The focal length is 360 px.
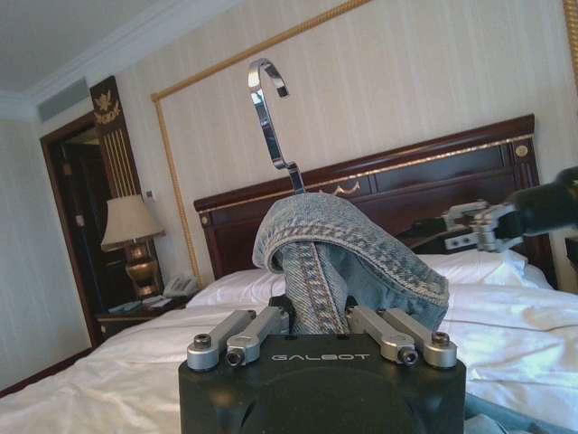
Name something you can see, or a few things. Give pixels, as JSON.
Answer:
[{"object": "hook", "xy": [265, 118]}]

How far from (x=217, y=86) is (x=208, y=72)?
4.30 inches

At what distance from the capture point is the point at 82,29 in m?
2.45

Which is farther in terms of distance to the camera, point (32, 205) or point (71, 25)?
point (32, 205)

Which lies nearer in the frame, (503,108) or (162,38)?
(503,108)

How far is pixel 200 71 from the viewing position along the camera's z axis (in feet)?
7.60

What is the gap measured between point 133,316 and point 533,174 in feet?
7.45

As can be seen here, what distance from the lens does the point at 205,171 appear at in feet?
7.96

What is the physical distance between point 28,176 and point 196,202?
1.94 m

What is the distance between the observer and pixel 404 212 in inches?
72.10

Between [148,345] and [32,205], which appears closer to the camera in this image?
[148,345]

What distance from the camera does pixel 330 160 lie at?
6.589 feet

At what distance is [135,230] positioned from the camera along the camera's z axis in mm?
2403

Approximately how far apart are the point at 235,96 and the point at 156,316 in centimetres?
141.9

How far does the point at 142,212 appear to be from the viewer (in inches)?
97.45

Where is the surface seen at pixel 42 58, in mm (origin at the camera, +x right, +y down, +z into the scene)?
(-1883, -1251, 2702)

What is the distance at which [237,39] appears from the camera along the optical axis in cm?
215.5

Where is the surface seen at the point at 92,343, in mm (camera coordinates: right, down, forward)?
(-1917, 1180, 3447)
